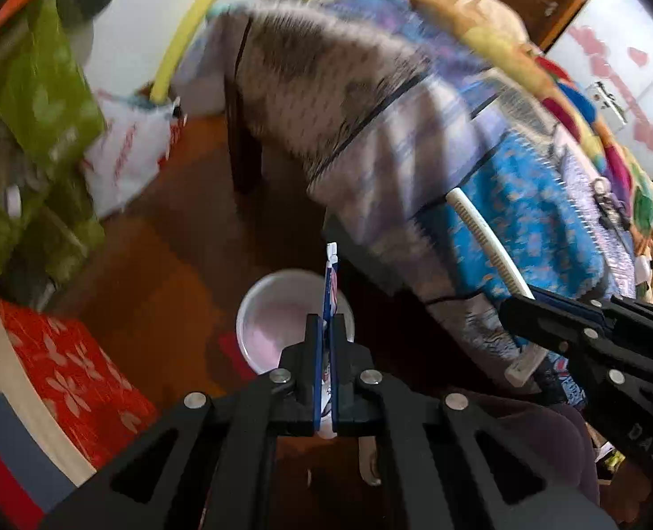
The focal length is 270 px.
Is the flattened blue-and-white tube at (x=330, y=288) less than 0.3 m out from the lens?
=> Yes.
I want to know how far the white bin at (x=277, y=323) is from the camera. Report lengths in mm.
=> 569 mm.
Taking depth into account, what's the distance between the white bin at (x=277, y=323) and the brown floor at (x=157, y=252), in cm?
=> 34.6 cm.
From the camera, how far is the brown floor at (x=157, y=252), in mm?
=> 580 mm.
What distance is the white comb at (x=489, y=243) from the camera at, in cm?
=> 11.7 cm.
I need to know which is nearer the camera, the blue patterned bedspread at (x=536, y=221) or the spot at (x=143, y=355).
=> The blue patterned bedspread at (x=536, y=221).
